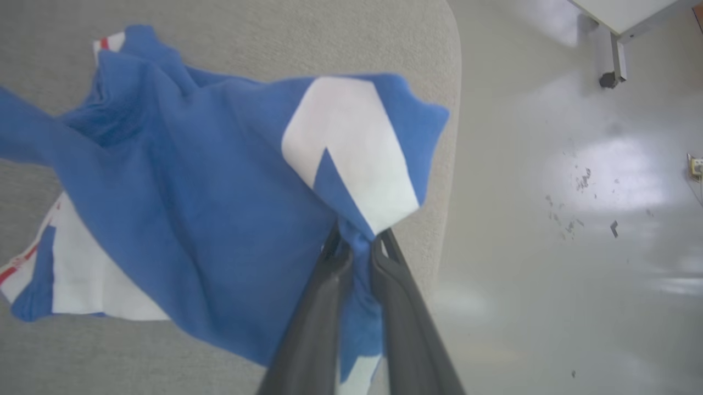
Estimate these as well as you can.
Query: Distance of the surface at (226, 30) from the lens, in centimeters?
Result: Around 20.2 centimeters.
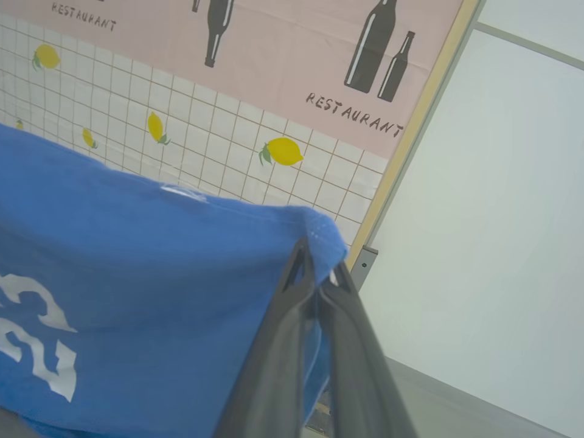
Query: Distance of the surface at (152, 169) from the lens, in centimeters?
Result: Around 68.0 centimeters.
